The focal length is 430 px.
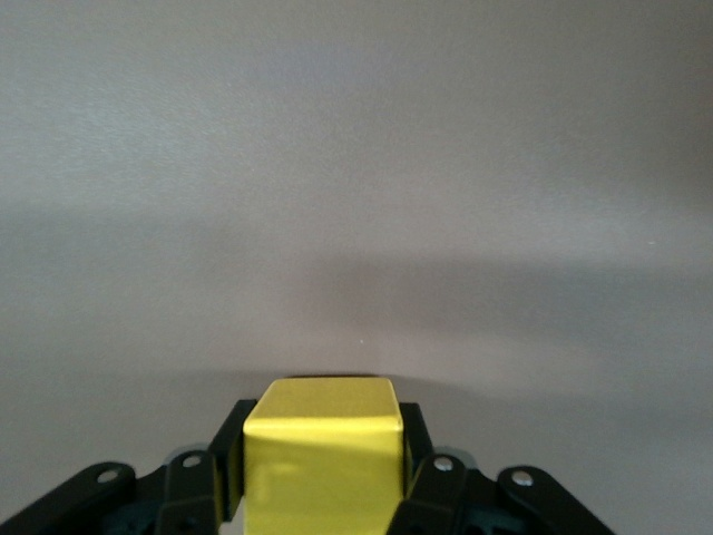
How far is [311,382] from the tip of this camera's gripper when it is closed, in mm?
21

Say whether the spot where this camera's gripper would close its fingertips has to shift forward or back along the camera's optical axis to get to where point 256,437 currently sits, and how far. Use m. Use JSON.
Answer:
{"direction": "back", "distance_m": 0.028}

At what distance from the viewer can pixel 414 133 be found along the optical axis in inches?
6.79

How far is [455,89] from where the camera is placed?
0.560ft

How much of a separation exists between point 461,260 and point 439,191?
0.098ft

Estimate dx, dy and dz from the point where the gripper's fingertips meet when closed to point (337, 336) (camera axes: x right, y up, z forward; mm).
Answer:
(1, 32, 18)

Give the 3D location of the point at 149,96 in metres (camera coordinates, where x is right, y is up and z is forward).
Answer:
(-0.083, 0.069, 0.170)

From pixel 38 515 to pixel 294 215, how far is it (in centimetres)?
12.0

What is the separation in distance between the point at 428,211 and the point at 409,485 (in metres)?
0.101

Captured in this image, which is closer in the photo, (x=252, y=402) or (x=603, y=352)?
(x=252, y=402)

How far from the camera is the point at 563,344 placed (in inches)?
7.23

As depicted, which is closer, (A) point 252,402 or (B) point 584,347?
(A) point 252,402

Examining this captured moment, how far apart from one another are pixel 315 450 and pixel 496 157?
0.425 feet

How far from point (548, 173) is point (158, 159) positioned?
0.158 m

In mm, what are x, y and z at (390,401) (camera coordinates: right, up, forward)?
(11, -48, 156)

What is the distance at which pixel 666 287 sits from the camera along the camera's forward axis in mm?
181

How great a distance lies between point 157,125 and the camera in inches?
6.73

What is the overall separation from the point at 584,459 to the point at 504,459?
3.6 centimetres

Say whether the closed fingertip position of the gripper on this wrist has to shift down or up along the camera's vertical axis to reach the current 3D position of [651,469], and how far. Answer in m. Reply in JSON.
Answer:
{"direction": "down", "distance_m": 0.030}

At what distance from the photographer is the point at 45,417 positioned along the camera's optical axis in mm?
185

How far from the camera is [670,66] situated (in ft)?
0.559

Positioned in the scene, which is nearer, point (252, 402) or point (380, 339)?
point (252, 402)

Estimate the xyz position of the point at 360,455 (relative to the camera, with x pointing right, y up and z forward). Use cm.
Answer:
(0.0, -5.9, 13.6)

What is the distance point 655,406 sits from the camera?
0.187 metres

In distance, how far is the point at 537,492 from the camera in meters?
0.101
